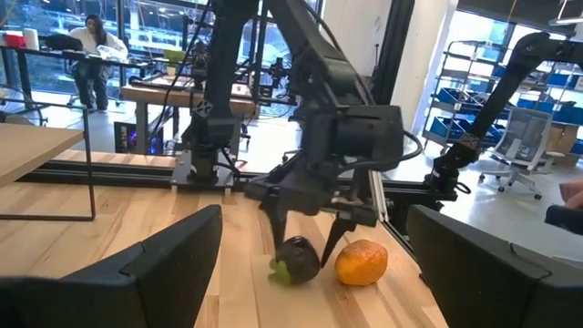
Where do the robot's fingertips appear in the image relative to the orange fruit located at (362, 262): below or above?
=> above
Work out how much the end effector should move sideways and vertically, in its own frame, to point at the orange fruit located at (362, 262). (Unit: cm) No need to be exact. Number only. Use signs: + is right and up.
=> [8, -20]
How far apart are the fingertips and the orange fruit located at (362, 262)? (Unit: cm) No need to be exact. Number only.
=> 32
